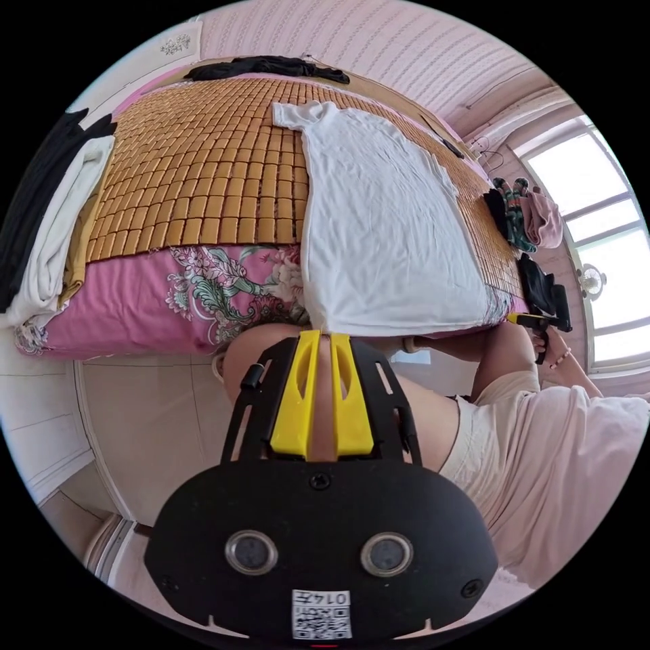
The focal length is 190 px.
Out of the surface at x=436, y=216 and the surface at x=214, y=287, which one is the farther away? Tell me briefly. Answer: The surface at x=436, y=216 is farther.
How far does the camera sit from the surface at x=244, y=256 in cm? Round it. Tell me briefly. Answer: 23 cm.
The surface at x=446, y=379 is further than the surface at x=280, y=301 by how much in cm? Round it. Tell me briefly. Answer: Estimated 89 cm.
For the log: distance between the surface at x=244, y=256 and the surface at x=280, y=301 in cm? Round it. Tell me briefly. Answer: The distance is about 8 cm.
What is the direct line distance between the surface at x=436, y=216 and the surface at x=246, y=188 in cm? Round it. Tell me briefly. Answer: ~45 cm
How far back from the lens is the surface at x=246, y=188 in cm? Round it. Tell me briefly. Answer: 23 cm.
how about the surface at x=360, y=439, is it farther than 10 cm from the camera Answer: no
